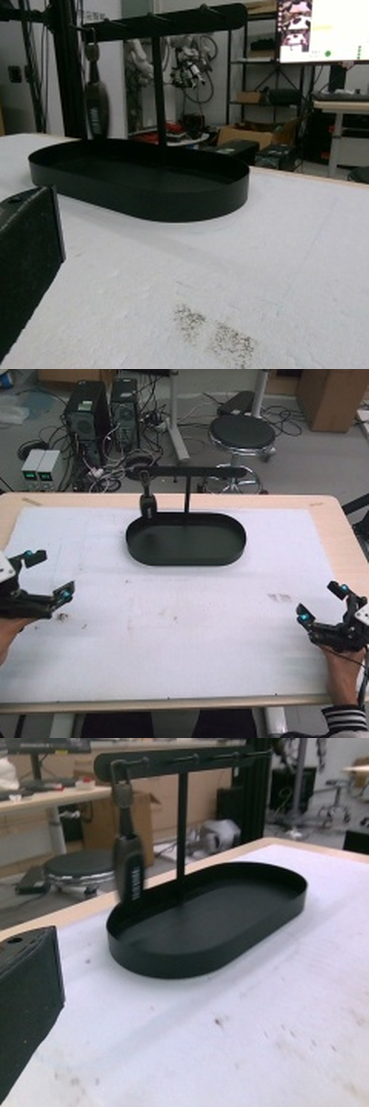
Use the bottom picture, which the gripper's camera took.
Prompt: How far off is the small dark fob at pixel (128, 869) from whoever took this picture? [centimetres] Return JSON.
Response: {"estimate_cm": 34.7}

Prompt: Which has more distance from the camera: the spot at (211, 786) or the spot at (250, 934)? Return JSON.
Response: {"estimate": "spot at (211, 786)"}

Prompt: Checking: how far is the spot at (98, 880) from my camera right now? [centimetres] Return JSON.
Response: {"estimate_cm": 113.4}

